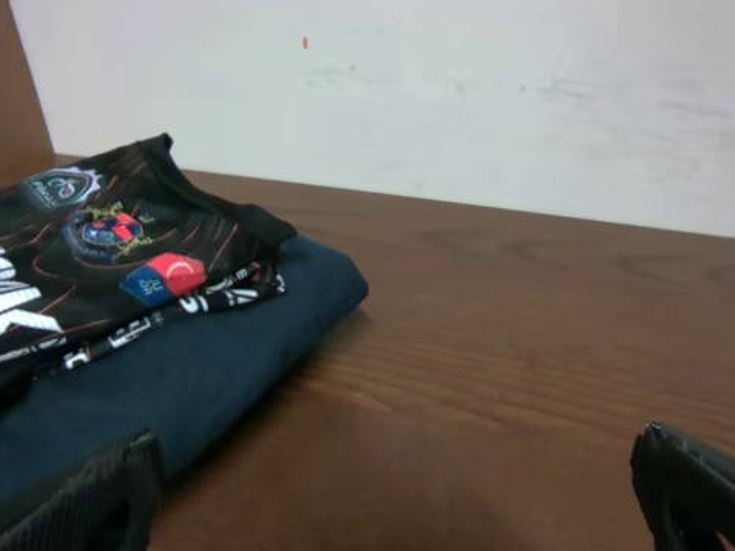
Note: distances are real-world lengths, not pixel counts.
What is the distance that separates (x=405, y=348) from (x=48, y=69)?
59.3cm

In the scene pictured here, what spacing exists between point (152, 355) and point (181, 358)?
1.3 cm

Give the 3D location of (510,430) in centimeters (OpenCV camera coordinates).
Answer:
(9.1, 9.9, 31.0)

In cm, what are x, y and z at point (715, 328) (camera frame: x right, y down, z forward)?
(30.3, 4.6, 41.0)

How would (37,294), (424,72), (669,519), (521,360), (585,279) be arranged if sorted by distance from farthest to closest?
(424,72), (585,279), (521,360), (37,294), (669,519)

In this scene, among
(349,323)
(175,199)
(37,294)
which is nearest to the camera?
(37,294)

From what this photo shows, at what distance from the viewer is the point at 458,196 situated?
24.03 inches

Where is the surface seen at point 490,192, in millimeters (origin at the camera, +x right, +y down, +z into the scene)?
(151, -102, 599)

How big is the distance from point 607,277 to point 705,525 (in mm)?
445

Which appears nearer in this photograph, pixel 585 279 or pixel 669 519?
pixel 669 519

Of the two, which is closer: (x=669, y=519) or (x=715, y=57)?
(x=669, y=519)

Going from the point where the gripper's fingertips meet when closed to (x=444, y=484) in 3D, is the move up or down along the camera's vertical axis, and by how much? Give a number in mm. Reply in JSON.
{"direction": "down", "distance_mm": 84}

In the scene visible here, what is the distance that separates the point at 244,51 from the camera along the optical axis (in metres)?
0.578

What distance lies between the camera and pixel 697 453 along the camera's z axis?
0.078m

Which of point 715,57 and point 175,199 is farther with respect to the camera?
point 715,57

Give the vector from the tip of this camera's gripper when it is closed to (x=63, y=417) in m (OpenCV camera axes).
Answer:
(-0.135, 0.026, 0.124)

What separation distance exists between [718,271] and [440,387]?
361 millimetres

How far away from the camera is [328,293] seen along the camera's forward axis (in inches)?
12.58

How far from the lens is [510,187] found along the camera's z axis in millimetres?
590

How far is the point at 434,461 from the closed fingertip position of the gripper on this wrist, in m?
0.211

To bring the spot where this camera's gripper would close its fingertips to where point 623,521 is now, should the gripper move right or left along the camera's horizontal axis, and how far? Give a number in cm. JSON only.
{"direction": "right", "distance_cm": 13.4}

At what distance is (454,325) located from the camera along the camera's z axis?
402mm

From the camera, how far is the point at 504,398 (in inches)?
13.17

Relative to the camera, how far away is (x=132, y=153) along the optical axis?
1.161 ft

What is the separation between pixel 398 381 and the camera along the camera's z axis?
13.57 inches

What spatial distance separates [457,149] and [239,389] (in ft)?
1.371

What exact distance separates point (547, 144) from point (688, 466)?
0.536 m
